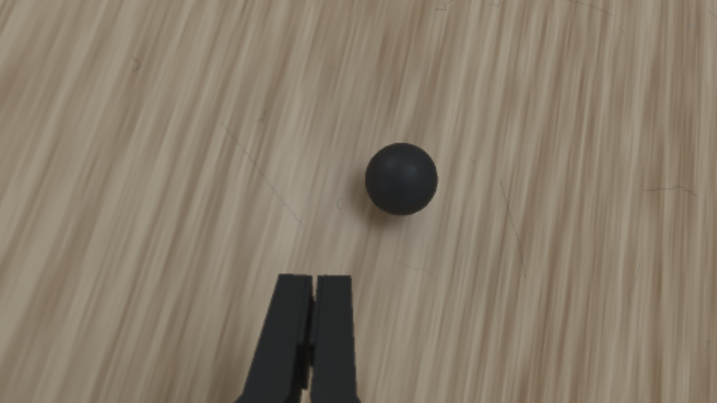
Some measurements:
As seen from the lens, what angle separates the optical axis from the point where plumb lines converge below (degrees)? 20
